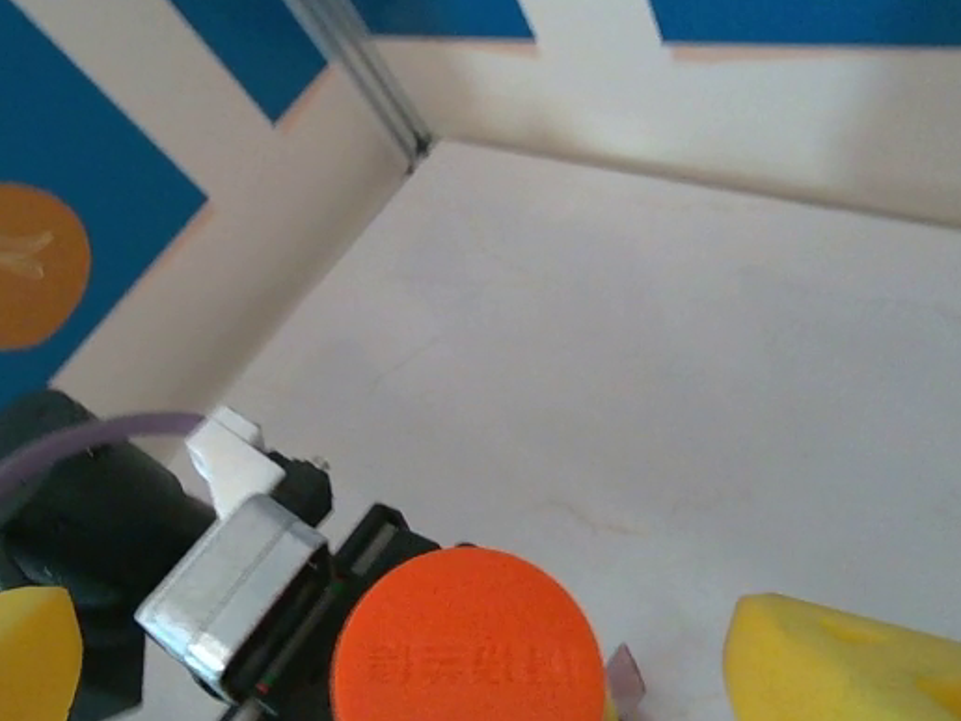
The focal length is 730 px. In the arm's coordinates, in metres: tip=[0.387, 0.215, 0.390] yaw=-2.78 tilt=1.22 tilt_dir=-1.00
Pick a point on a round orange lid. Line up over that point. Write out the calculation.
Round orange lid: pixel (466, 662)
Where the gripper would land: (539, 713)
Gap right in the image ~ -0.012 m
Gap up in the image ~ 0.009 m
Image right, in the arm's axes = (cos(yaw), sin(yaw)) = (cos(-2.78), sin(-2.78)) = (-0.935, -0.354)
Image up, in the arm's axes = (-sin(yaw), cos(yaw)) = (0.354, -0.935)
Move = gap right * image right + gap up * image up = -0.012 * (-0.935, -0.354) + 0.009 * (0.354, -0.935) = (0.014, -0.004) m
New position = tip + move = (0.387, 0.215) + (0.014, -0.004) = (0.401, 0.211) m
Distance to move = sqrt(0.014**2 + (-0.004)**2) = 0.015 m
Lined up before the move (within 0.02 m)? 0.015 < 0.02, so yes
